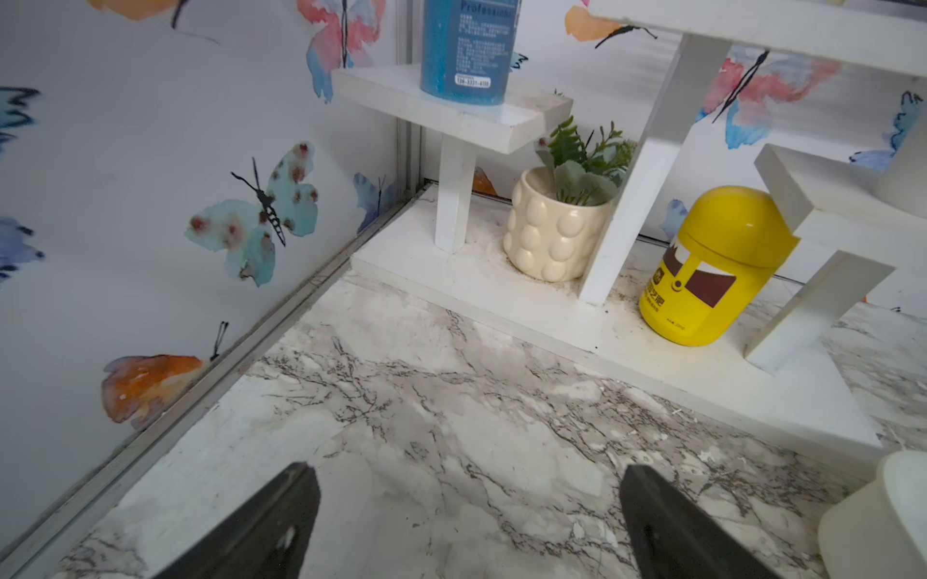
How far vertically does the yellow bottle at 732,246 sit from the gripper's forward line, in the gripper's own frame? Report lengths in mm.
up: 12 mm
remaining fingertip advance to the yellow bottle at 732,246? Report lengths in mm.
162 mm
Which way, and how far, should the hand shift sideways to be centered on the yellow bottle at 732,246? Report lengths in mm.
right: 191 mm
